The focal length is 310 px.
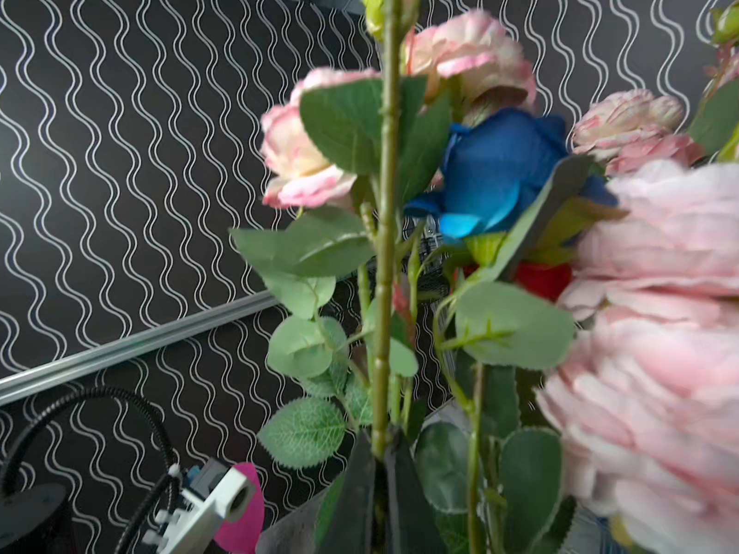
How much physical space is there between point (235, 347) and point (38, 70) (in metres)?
0.491

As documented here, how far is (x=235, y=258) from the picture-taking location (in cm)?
60.6

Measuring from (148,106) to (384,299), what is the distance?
2.110ft

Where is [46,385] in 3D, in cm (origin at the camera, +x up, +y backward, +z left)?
(-14.6, -46.4, 46.2)

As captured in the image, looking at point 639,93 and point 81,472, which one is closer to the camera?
point 639,93

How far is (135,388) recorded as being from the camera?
1.768ft

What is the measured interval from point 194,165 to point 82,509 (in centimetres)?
55.0

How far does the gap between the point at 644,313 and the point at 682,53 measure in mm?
508

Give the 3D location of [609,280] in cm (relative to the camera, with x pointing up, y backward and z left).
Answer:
(-0.1, -9.8, -7.8)

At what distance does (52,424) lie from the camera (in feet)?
1.608

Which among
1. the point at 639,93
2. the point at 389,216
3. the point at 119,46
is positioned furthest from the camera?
the point at 119,46

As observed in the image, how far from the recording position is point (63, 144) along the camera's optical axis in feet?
1.571

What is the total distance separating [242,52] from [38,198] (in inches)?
15.86

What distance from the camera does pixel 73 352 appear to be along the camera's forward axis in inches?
19.64

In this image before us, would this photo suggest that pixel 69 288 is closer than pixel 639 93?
No

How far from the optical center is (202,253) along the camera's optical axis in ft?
1.895

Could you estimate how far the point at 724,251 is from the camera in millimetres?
74

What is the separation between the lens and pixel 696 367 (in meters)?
0.065

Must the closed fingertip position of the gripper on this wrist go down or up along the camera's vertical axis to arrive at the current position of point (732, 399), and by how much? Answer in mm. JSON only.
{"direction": "up", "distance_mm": 26}

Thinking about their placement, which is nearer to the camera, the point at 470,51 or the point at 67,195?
the point at 470,51

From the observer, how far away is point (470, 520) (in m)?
0.106

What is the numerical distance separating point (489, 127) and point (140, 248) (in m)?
0.603

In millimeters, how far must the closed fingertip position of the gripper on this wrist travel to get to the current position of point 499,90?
147

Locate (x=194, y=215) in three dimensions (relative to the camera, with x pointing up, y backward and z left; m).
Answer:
(0.105, -0.568, 0.313)

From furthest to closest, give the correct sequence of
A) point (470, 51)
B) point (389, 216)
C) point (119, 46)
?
point (119, 46) → point (470, 51) → point (389, 216)

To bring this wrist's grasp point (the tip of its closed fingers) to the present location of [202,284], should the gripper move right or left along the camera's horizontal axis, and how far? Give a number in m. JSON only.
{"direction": "left", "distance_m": 0.307}

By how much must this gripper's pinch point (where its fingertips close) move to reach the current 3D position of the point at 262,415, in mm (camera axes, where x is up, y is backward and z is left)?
(-214, -546, 218)
